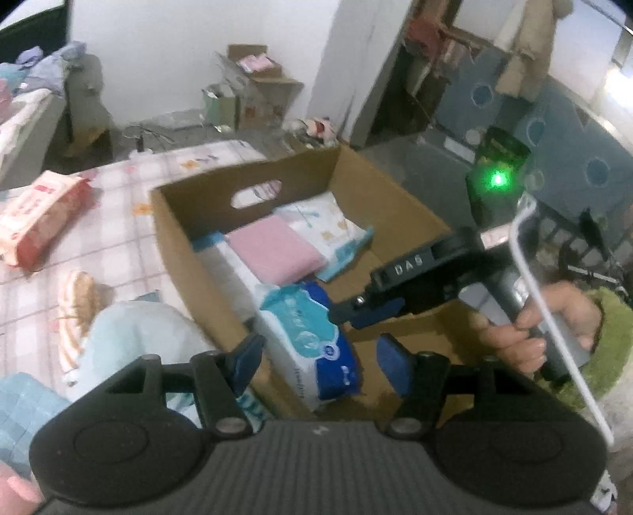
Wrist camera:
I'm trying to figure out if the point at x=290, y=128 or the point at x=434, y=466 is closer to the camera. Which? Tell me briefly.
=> The point at x=434, y=466, by the look of it.
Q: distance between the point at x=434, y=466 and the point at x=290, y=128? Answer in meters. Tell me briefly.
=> Looks like 1.65m.
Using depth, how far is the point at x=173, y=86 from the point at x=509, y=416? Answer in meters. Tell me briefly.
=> Close to 1.97m.
